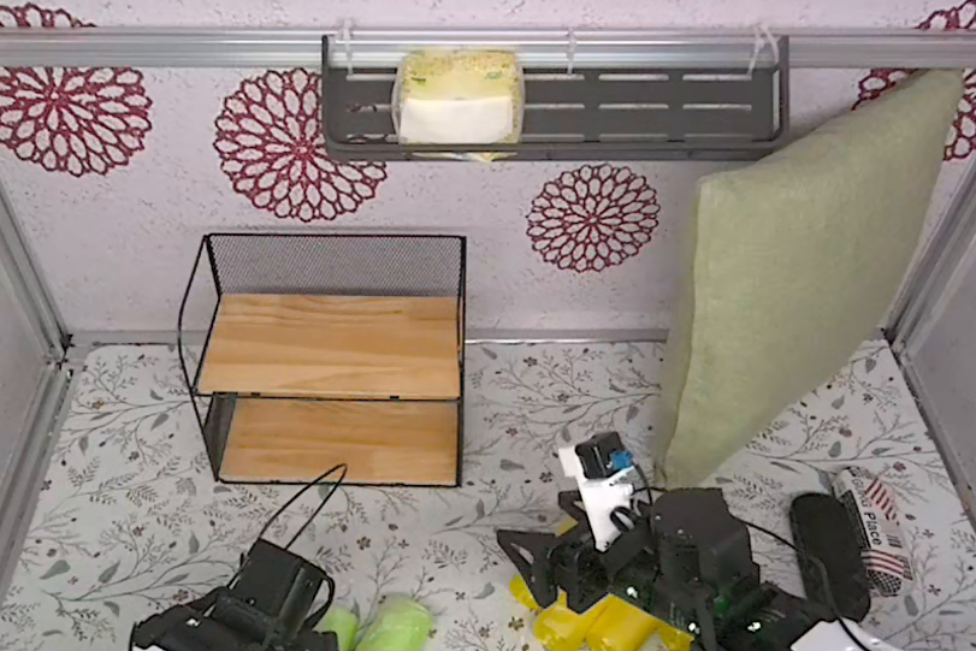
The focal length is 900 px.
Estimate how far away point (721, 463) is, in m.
1.083
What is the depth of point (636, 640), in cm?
91.1
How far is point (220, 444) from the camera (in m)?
1.076
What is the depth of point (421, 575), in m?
1.006
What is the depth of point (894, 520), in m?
1.026
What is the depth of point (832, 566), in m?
0.994
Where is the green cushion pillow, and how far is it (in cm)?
(800, 244), 85.9 cm
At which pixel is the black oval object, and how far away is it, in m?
(837, 520), 1.024 m
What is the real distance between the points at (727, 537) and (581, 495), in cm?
13.9
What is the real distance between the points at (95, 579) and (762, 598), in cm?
71.1
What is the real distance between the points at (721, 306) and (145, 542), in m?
0.684
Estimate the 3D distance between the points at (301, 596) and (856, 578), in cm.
61.9
